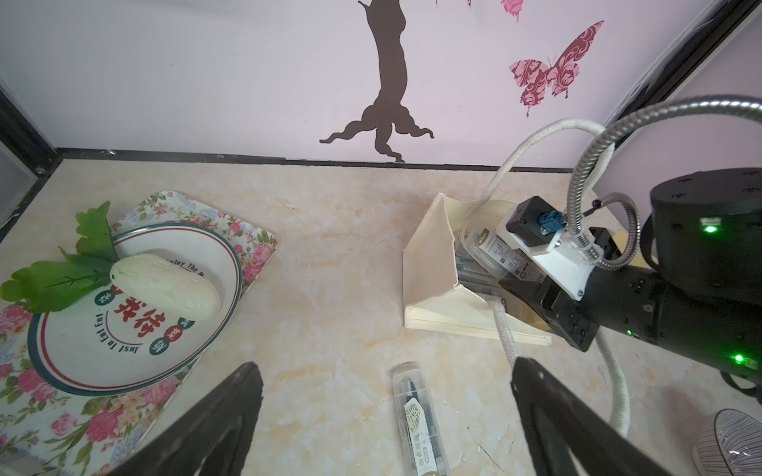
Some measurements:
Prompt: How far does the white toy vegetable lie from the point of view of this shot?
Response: 298 mm

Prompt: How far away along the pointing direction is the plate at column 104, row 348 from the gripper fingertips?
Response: 142 mm

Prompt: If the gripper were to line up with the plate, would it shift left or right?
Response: left

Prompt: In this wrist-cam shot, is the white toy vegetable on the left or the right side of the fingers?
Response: left

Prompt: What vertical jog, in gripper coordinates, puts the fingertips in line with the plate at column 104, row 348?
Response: down 153 mm

